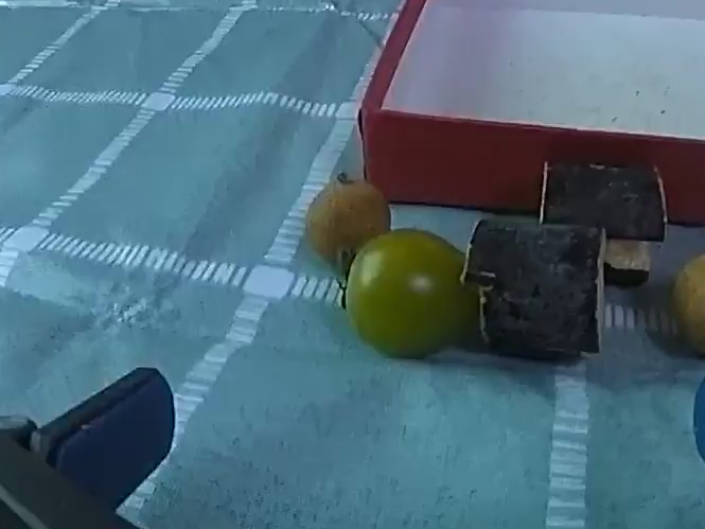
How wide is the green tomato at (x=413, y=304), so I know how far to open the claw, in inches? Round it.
1 inch.

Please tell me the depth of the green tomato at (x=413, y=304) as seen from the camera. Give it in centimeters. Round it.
19 centimeters.

